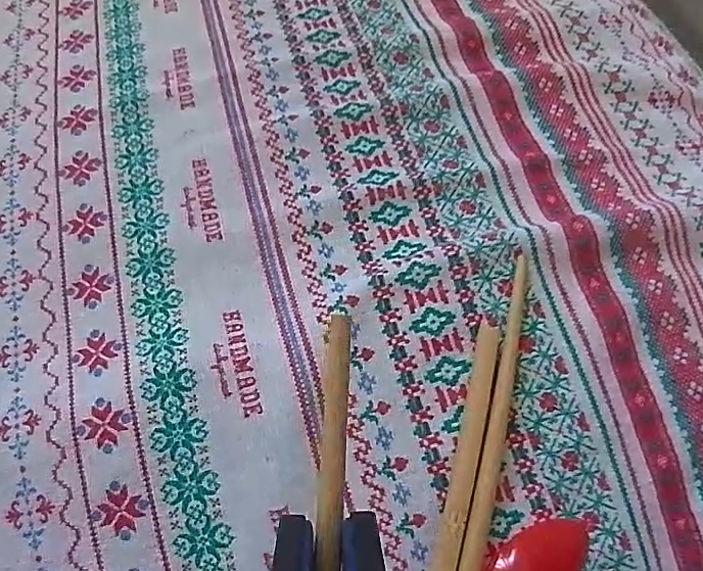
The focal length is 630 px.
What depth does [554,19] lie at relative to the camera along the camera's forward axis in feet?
1.00

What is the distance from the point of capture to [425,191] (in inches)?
9.79

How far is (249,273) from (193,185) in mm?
46

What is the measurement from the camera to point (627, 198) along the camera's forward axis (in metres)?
0.26

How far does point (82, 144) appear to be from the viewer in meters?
0.25

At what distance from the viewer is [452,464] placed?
0.19 m

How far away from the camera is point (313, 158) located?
0.834 ft

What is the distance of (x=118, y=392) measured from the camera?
0.647 feet

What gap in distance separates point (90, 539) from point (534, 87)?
0.870 feet

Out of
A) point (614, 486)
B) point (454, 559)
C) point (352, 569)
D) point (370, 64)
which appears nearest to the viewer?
point (352, 569)

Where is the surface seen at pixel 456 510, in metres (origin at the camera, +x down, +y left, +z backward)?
(0.068, -0.033, -0.183)

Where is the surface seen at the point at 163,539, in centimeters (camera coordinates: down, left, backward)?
(7.8, 5.9, -17.8)

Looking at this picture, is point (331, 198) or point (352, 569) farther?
point (331, 198)

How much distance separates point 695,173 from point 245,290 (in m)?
0.22

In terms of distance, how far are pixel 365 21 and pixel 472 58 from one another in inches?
2.16

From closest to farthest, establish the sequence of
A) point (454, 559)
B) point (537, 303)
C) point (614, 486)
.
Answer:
1. point (454, 559)
2. point (614, 486)
3. point (537, 303)

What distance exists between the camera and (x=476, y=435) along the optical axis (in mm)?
196

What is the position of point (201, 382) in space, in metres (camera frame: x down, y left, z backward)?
(0.031, 0.049, -0.201)

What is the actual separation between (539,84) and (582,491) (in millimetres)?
187

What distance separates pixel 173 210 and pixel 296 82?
84mm

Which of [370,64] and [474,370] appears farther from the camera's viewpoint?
[370,64]

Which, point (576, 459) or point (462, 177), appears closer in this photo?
point (576, 459)

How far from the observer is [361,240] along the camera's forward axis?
239 mm
